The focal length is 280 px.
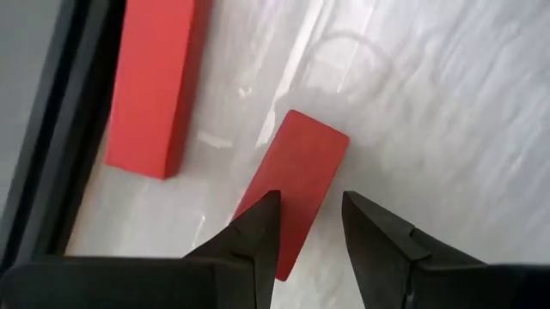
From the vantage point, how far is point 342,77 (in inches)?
4.56

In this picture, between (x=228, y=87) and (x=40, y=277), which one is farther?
(x=228, y=87)

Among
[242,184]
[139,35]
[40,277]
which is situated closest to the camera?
[40,277]

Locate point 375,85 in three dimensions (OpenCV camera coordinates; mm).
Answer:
(40, -30, 115)

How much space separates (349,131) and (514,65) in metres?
0.07

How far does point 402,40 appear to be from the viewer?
0.11 m

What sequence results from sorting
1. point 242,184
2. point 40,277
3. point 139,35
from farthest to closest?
point 242,184, point 139,35, point 40,277

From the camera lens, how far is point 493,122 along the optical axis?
0.368 ft

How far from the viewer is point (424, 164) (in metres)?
0.12

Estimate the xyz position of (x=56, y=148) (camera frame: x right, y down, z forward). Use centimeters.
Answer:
(-9.7, -0.4, 12.0)

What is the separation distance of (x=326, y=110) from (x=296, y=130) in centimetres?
2.4

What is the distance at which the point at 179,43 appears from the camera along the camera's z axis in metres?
0.10

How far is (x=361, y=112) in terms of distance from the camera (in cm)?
11.7

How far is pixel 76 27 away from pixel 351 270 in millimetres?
157

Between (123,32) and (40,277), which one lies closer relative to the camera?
(40,277)

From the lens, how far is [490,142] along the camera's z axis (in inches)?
4.47

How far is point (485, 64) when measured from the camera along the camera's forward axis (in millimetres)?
110

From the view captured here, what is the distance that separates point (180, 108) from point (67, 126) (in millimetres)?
52

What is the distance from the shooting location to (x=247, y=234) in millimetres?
70

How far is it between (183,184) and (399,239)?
96mm

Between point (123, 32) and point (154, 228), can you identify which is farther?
point (154, 228)

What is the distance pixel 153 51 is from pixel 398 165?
4.28 inches

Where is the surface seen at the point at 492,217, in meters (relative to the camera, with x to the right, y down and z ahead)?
(0.092, 0.026, 0.117)
